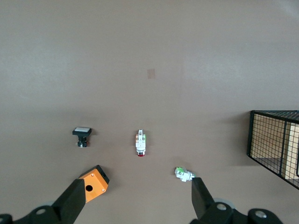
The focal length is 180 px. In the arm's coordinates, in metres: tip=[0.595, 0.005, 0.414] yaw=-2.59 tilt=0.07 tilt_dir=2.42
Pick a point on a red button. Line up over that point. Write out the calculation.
Red button: pixel (141, 143)
Where the gripper would land: (144, 113)
Offset right in the picture ≈ -0.013 m
Offset up in the picture ≈ -0.090 m
Picture right, in the arm's axes = (cos(yaw), sin(yaw)) = (cos(-2.59), sin(-2.59)) = (-0.852, -0.524)
Picture up, in the arm's axes = (-sin(yaw), cos(yaw)) = (0.524, -0.852)
Move = offset right * picture right + offset up * picture up = -0.013 * (-0.852, -0.524) + (-0.090) * (0.524, -0.852) = (-0.036, 0.083) m
Goal = tip + move = (0.595, 0.005) + (-0.036, 0.083) = (0.559, 0.088) m
Length of the move = sqrt((-0.036)^2 + 0.083^2) = 0.090 m
Already lined up (within 0.02 m)? 0.090 >= 0.02, so no
